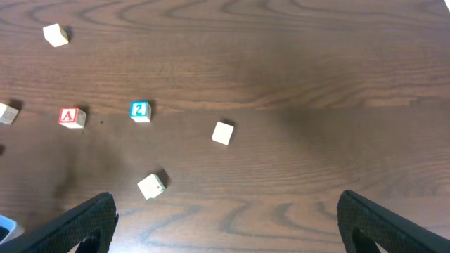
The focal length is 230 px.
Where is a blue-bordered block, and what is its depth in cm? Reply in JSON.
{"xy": [139, 109], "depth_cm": 41.7}
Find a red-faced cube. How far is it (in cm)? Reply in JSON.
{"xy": [72, 116], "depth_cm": 41.0}
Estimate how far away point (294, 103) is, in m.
0.464
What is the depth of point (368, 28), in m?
0.532
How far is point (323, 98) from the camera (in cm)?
47.0
